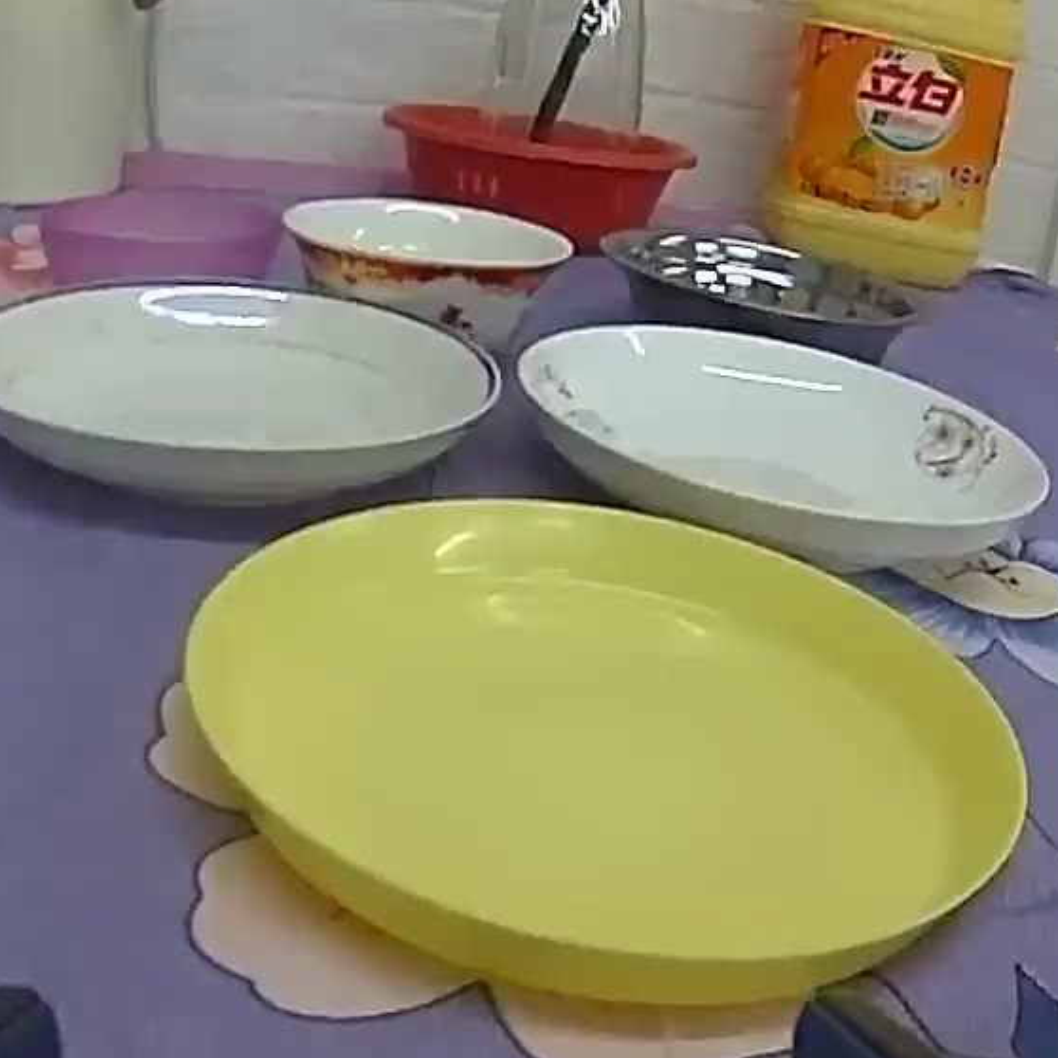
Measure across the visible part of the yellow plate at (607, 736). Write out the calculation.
Real size ≈ 17.5 cm
Edges: (183, 680), (1019, 834)
Size in the image = sqrt((1019 - 183)^2 + (834 - 680)^2) = 850 px
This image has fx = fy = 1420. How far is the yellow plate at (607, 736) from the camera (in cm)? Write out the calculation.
Depth = focal length * real size / size in the image = 1420 * 17.5 / 850 = 29.2 cm
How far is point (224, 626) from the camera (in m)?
0.308
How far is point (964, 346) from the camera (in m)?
0.733
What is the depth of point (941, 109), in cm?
81.6
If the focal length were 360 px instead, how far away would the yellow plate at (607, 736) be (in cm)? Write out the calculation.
Depth = focal length * real size / size in the image = 360 * 17.5 / 850 = 7.4 cm
